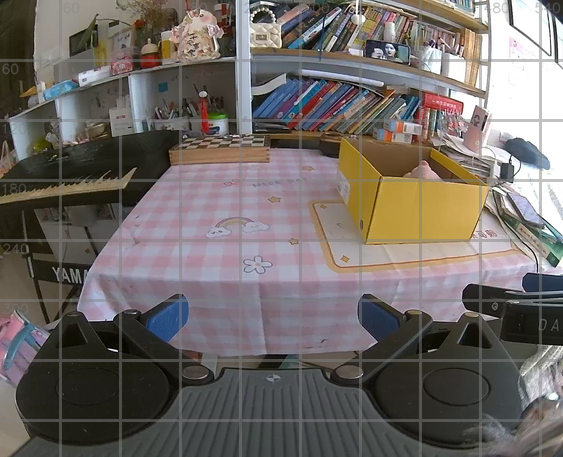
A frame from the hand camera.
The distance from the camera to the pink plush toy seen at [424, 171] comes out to forty-five centimetres.
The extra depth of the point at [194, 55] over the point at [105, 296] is twenty-seven centimetres.
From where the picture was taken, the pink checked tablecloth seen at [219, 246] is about forty centimetres away.
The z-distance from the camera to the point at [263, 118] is eighty-four centimetres.
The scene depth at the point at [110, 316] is thirty-nine centimetres.
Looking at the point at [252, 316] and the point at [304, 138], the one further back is the point at [304, 138].
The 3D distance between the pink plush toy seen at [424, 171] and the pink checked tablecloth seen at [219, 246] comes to forty-one centimetres.
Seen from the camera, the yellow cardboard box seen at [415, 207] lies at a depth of thirty-six centimetres.
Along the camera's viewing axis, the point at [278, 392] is five centimetres out.
